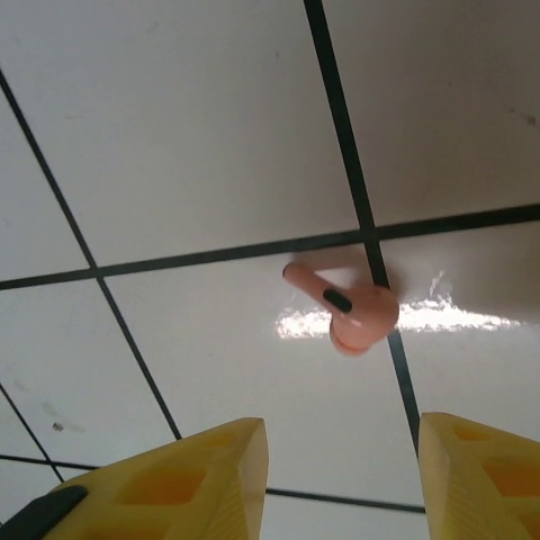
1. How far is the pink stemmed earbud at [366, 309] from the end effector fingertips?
I estimate 3.1cm.
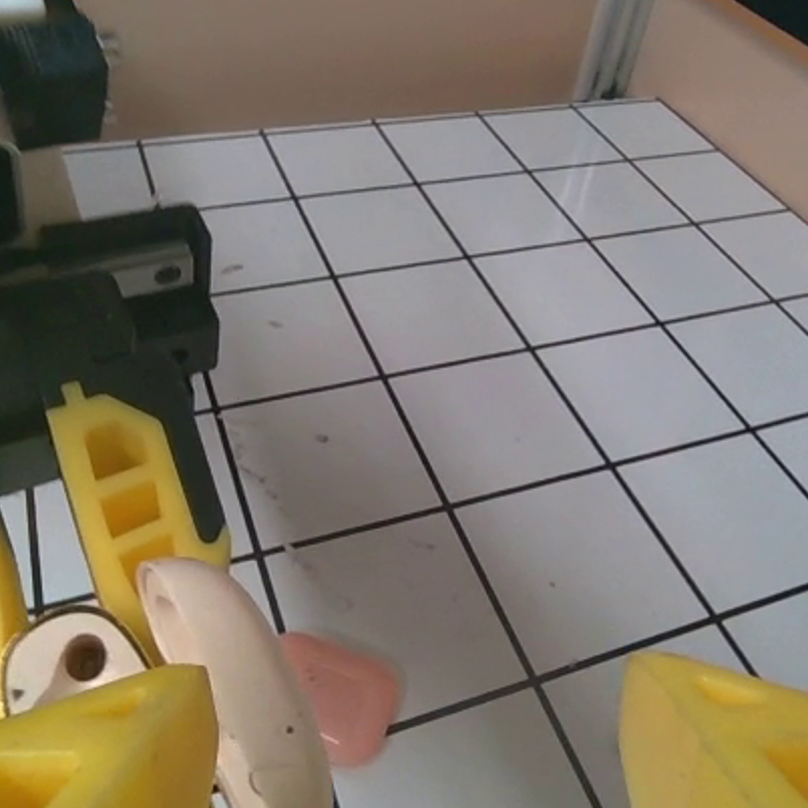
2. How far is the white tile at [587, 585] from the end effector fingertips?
I estimate 31.5cm.
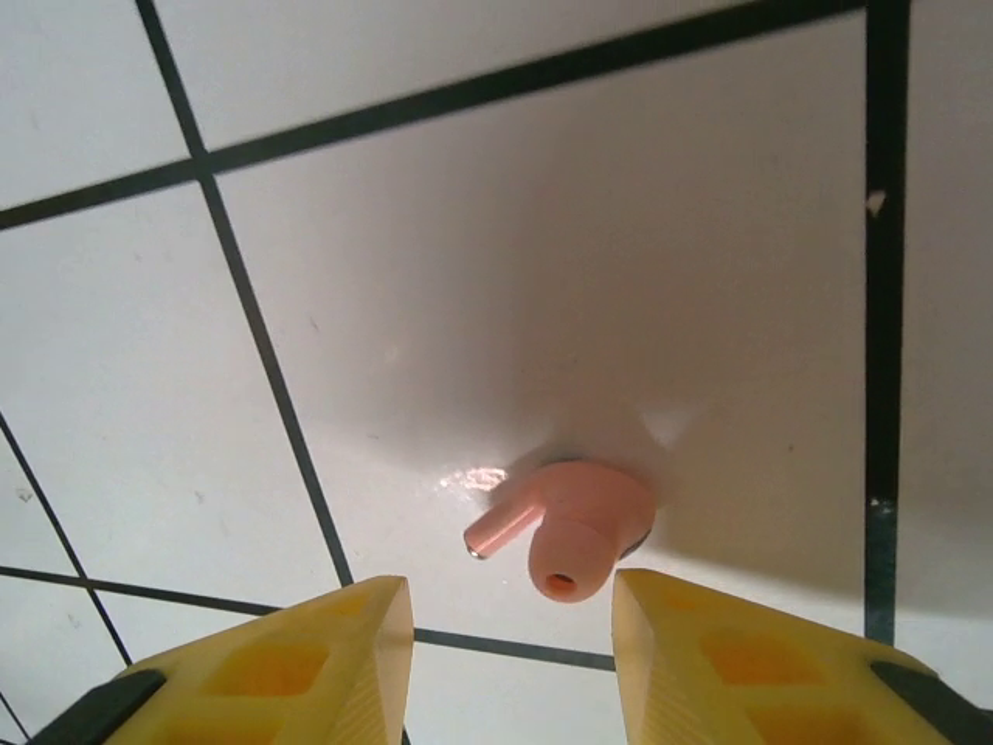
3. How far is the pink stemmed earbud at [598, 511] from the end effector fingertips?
I estimate 2.0cm.
